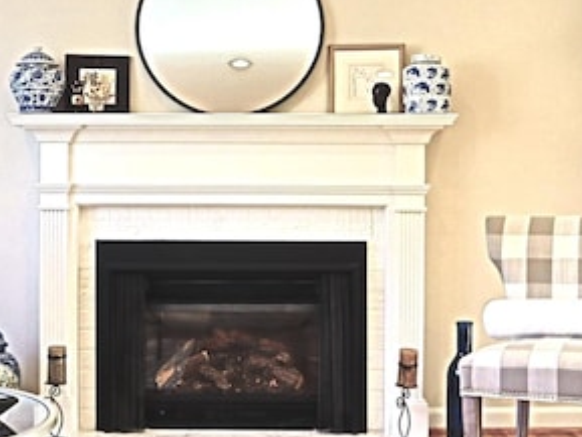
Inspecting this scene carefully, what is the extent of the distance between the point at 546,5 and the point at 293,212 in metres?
1.39

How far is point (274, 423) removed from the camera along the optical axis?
4.57 meters

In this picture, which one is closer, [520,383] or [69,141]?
[520,383]

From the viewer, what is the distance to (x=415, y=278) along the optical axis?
450cm

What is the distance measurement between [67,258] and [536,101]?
2.06m

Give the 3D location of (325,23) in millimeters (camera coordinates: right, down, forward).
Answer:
(142, -820, 4655)

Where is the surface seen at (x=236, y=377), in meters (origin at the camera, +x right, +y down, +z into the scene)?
(-0.23, 0.66, 4.63)

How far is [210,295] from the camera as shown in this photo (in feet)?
15.1

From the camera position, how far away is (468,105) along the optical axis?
4.70 meters

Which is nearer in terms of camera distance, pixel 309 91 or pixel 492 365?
pixel 492 365

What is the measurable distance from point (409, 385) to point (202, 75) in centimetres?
151

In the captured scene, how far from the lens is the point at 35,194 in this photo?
4.63m

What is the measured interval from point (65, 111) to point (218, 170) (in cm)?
69

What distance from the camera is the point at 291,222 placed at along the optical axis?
4.54m

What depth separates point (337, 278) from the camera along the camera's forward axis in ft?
15.0

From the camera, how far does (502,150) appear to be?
471 cm

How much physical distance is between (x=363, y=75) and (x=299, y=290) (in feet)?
3.06

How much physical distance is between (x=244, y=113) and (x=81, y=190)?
2.40ft

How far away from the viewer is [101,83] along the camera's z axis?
4.58 meters

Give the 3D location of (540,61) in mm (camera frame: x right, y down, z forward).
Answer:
(1044, -660, 4720)
